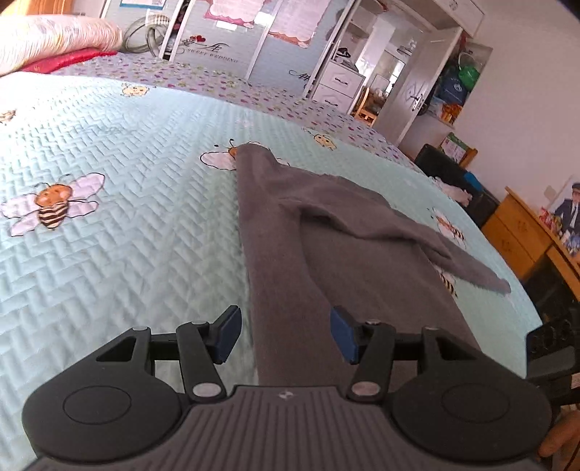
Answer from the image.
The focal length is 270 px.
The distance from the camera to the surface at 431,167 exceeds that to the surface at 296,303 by 144.9 centimetres.
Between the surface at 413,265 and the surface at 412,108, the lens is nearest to the surface at 413,265.
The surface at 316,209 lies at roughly 34.7 centimetres from the camera.
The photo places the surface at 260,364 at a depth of 18.0 centimetres.
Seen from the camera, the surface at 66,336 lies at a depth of 13.5 centimetres.
